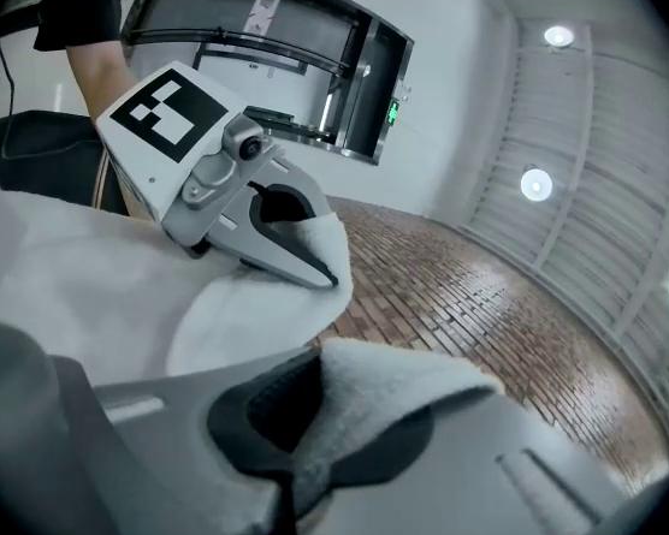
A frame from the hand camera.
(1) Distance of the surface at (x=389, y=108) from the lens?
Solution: The camera sees the surface at (x=389, y=108) at a depth of 70.0 in.
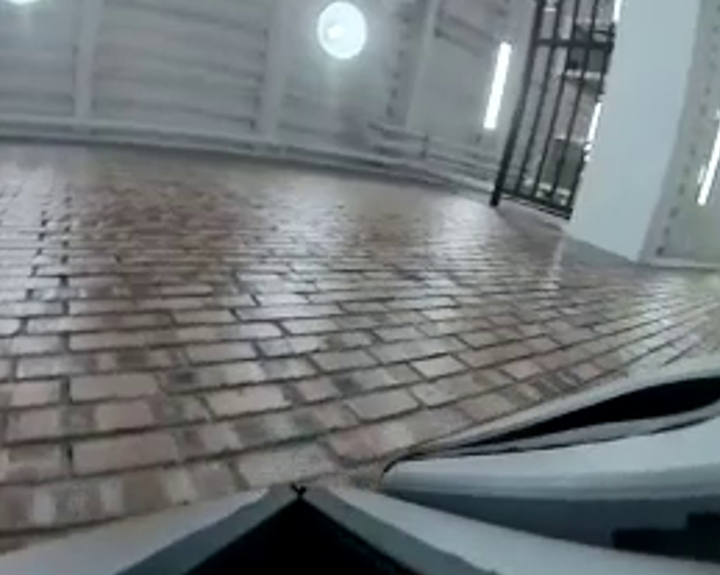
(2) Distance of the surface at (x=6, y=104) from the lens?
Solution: The camera sees the surface at (x=6, y=104) at a depth of 102.1 in.
